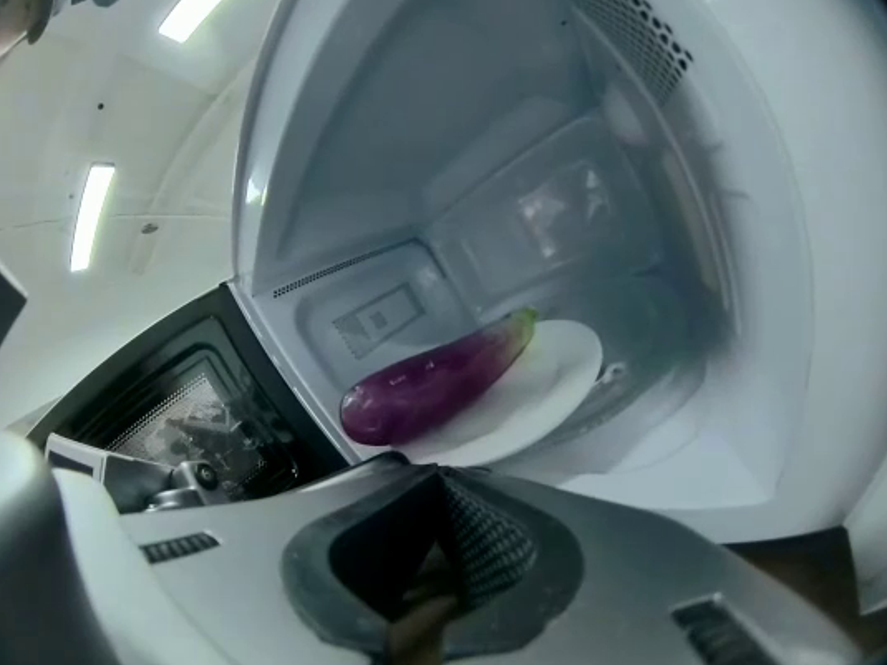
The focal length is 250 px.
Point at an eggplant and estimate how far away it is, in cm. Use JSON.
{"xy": [408, 398], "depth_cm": 14.0}
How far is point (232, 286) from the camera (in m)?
0.194
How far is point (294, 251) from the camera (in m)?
0.171
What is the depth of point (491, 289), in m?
0.363
